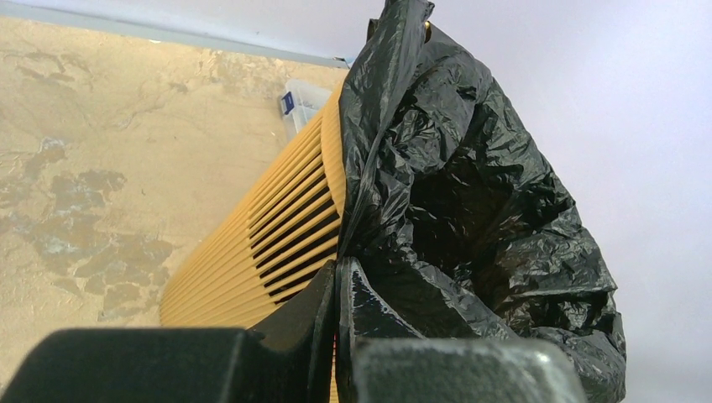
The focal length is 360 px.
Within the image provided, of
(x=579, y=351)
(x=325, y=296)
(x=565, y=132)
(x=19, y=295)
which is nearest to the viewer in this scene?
(x=325, y=296)

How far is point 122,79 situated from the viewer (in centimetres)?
40.6

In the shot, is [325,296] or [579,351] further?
[579,351]

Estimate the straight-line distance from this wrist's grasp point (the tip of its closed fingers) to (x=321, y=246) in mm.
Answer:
13

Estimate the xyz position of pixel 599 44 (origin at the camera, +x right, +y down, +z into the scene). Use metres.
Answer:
(0.363, -0.246, 0.545)

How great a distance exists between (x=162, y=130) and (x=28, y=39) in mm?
141

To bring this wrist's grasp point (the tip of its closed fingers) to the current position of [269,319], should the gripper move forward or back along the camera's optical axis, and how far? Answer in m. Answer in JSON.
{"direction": "back", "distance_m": 0.060}

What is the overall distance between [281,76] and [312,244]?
0.510 metres

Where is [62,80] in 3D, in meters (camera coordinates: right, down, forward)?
(-0.303, -0.126, 0.361)

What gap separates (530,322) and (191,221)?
0.347m

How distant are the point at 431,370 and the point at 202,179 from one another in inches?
17.30

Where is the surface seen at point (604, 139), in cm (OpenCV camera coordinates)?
(38.4, -10.3, 56.4)

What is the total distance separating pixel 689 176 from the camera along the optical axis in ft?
1.677

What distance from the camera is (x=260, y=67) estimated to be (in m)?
0.577

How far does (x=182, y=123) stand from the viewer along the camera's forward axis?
0.436m

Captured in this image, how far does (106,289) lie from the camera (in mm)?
314

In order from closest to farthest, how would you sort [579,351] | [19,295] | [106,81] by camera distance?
1. [579,351]
2. [19,295]
3. [106,81]

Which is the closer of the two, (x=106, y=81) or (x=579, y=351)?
(x=579, y=351)

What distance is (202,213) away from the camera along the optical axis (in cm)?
40.7

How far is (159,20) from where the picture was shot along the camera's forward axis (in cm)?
47.8

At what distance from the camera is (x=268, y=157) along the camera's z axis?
1.673 ft

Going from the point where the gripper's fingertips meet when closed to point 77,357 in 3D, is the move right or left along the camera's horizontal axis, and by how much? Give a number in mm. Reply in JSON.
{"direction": "left", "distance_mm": 17}

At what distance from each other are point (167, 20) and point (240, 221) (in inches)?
16.19

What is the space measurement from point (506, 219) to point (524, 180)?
0.041 meters

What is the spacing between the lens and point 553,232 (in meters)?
0.305

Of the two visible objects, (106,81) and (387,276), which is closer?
(387,276)

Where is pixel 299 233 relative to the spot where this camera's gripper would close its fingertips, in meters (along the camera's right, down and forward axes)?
(-0.021, -0.011, 0.019)
